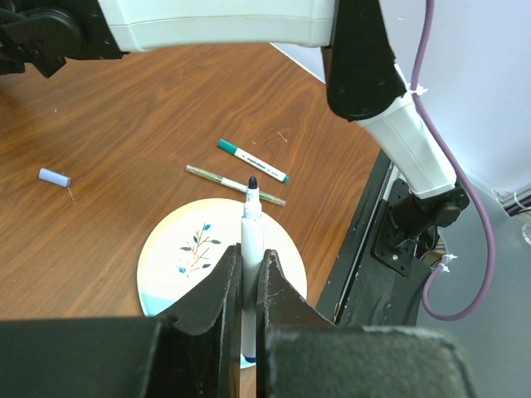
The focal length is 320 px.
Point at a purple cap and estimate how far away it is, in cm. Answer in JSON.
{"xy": [55, 177], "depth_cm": 37.1}
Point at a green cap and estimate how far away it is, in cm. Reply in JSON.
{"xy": [226, 146], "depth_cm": 49.7}
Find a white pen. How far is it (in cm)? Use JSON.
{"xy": [250, 228], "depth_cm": 12.2}
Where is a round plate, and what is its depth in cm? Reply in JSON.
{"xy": [178, 257], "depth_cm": 38.2}
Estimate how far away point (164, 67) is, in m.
0.542
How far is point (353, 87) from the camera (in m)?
0.283
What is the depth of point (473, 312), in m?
0.535
